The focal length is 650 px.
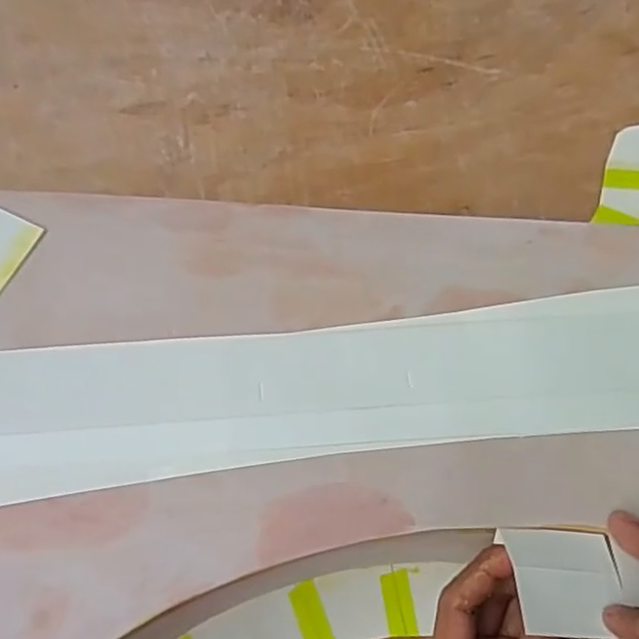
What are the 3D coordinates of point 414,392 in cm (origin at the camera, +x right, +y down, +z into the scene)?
(4.5, 3.6, 30.5)

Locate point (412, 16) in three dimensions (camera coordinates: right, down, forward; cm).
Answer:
(7.9, -25.4, 59.4)

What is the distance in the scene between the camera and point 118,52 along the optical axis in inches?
22.34

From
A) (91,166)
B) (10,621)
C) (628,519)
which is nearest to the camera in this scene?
(10,621)

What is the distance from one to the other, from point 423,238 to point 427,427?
103 millimetres

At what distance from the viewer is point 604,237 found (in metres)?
0.354

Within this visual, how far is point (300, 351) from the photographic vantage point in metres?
0.305

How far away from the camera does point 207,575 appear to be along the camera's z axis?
267 millimetres

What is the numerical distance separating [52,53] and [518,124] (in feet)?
1.271

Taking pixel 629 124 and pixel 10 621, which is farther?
pixel 629 124

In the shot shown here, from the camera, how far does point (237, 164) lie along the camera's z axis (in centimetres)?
52.4

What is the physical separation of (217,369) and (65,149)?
30.0 cm

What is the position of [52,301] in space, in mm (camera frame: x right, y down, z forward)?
(-129, -7, 316)

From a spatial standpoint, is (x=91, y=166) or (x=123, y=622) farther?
(x=91, y=166)

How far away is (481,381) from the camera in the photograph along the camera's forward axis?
12.12 inches

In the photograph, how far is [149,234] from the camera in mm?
337

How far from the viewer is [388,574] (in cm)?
39.9

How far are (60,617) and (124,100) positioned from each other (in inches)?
16.34

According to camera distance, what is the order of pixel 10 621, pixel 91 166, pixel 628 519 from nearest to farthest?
pixel 10 621, pixel 628 519, pixel 91 166

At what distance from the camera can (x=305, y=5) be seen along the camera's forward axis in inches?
23.24

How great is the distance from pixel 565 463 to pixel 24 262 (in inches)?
10.89

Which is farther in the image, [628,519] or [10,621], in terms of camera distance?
[628,519]

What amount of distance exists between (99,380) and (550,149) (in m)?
0.412
